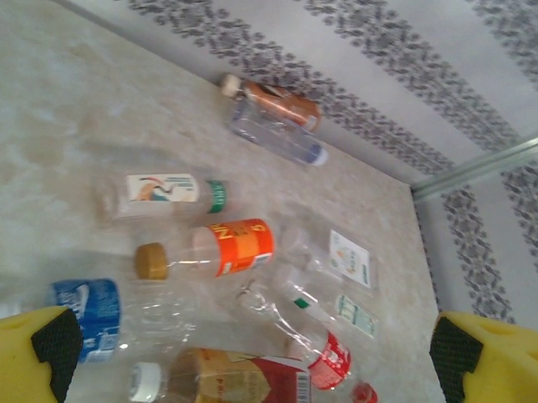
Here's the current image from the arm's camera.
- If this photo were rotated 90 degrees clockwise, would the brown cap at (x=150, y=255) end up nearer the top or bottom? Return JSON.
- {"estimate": "top"}
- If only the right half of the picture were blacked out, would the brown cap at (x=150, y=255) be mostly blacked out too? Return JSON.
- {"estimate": "no"}
